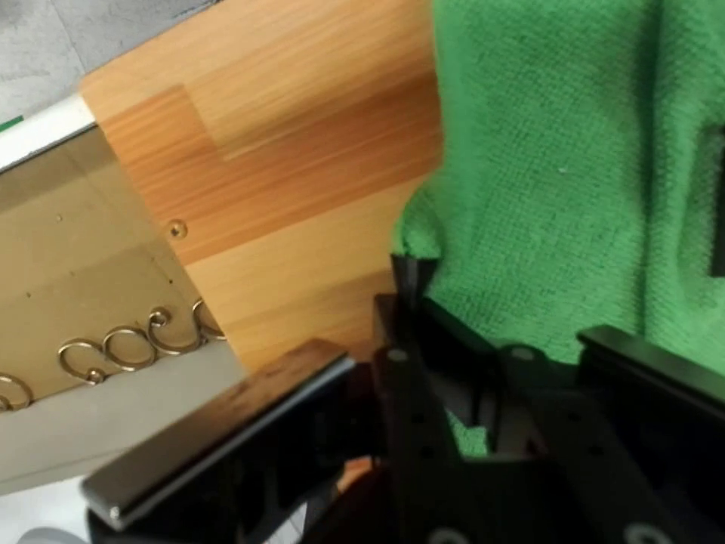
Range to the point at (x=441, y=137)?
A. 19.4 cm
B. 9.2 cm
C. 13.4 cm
A.
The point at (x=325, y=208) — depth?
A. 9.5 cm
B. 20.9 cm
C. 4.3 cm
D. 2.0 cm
B.
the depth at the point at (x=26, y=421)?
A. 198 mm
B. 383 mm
B.
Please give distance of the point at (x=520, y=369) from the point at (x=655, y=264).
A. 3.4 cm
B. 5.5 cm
B.
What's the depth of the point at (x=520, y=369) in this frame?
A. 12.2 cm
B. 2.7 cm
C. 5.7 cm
A.
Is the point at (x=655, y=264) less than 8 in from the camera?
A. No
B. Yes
B.
